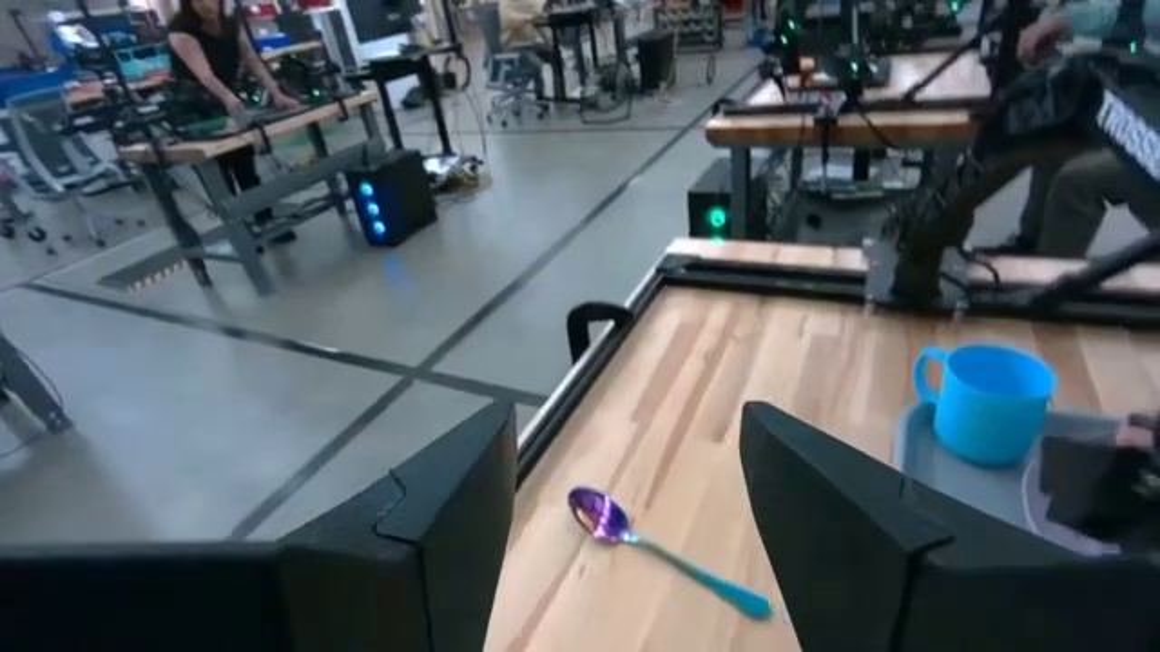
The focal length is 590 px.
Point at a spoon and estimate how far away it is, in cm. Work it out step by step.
Pixel: (599, 513)
Endpoints: (569, 496), (756, 618)
Span in the image = sqrt((756 - 569)**2 + (618 - 496)**2) = 223 px
True span ~ 19.5 cm
Distance from the camera = focal length * true span / span in the image = 590 * 19.5 / 223 = 51.6 cm
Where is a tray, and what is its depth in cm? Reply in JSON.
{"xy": [1001, 491], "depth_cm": 53.5}
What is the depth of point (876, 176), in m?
2.789
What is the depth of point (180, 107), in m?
2.934
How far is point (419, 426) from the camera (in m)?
2.090
